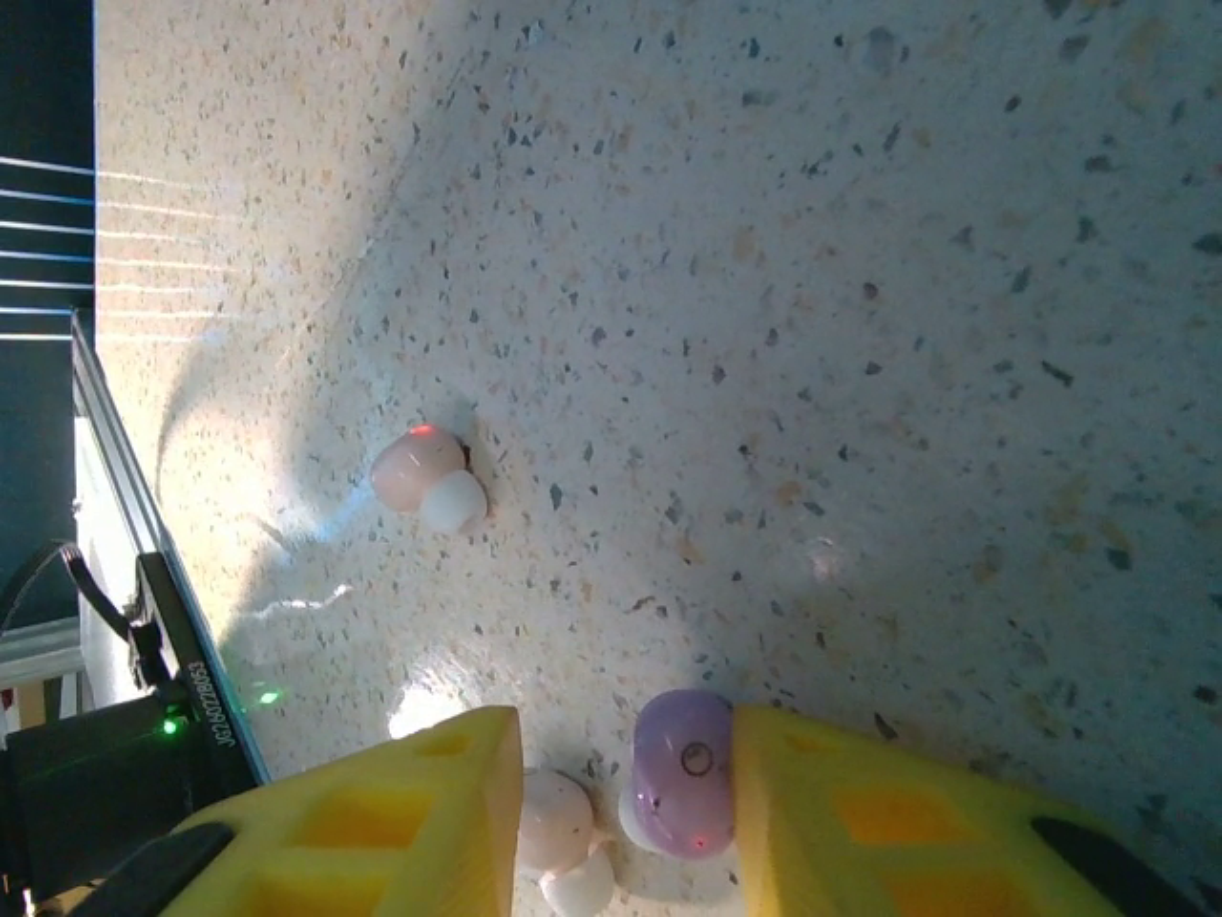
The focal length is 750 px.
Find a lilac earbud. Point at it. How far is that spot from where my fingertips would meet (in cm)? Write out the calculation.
Where the fingertips would meet: pixel (624, 743), depth ~ 9.3 cm
Lilac earbud: pixel (680, 803), depth ~ 9.6 cm
Ahead = object depth - fingertip depth = 9.6 - 9.3 = 0.3 cm
Right of the fingertips ~ 0.7 cm
Down from the fingertips ~ 0.9 cm
Total distance = sqrt(ahead**2 + right**2 + down**2) = sqrt(0.3**2 + 0.7**2 + 0.9**2) = 1.2 cm
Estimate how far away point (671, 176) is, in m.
0.10
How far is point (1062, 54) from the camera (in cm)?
6.7
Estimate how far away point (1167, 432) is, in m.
0.06
